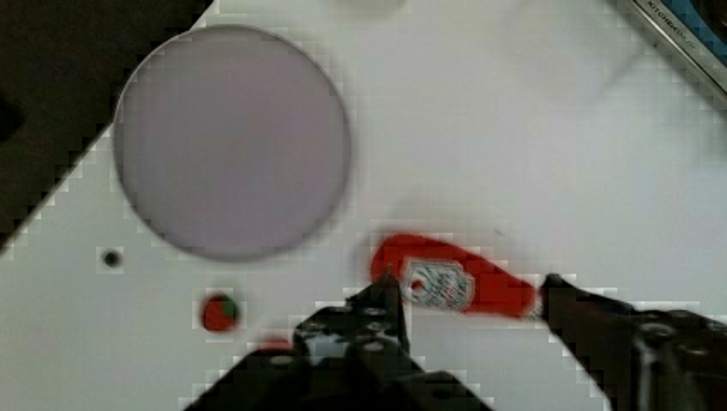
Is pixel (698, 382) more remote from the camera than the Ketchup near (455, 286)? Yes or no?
no

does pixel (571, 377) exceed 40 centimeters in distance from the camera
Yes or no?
yes

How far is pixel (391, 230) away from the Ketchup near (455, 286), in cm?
7.6 centimeters

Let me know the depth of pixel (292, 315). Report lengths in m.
0.484 meters

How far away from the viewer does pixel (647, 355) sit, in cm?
12.2 centimeters

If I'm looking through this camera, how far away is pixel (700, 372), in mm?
104 millimeters

